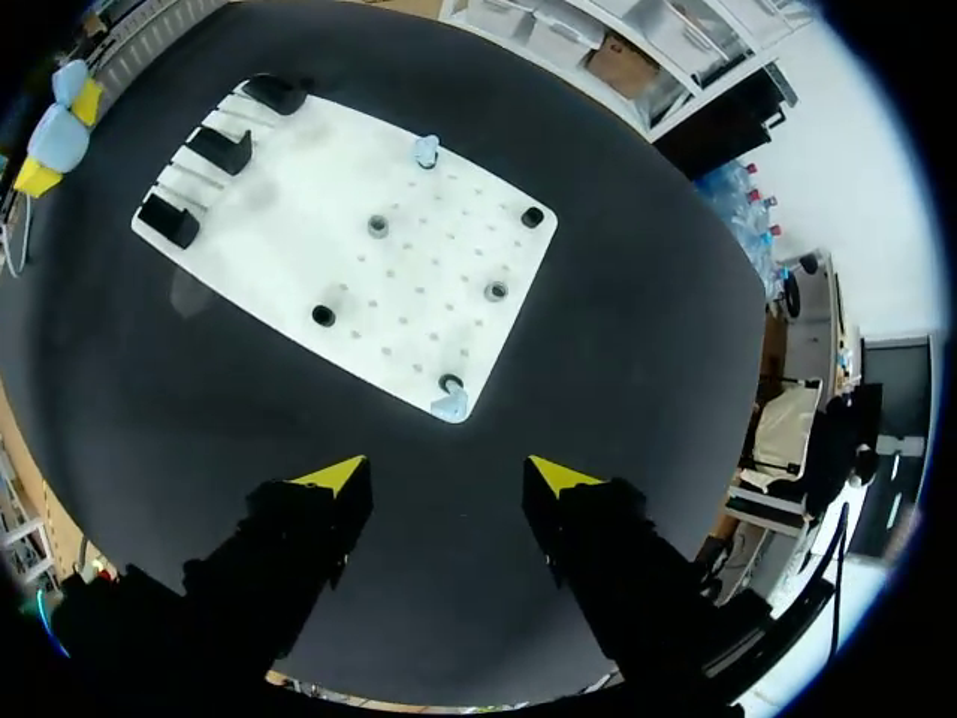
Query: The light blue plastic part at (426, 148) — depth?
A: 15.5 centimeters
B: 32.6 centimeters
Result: A: 15.5 centimeters
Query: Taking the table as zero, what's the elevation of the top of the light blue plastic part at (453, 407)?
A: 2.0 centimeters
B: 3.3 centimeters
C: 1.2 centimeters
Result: B: 3.3 centimeters
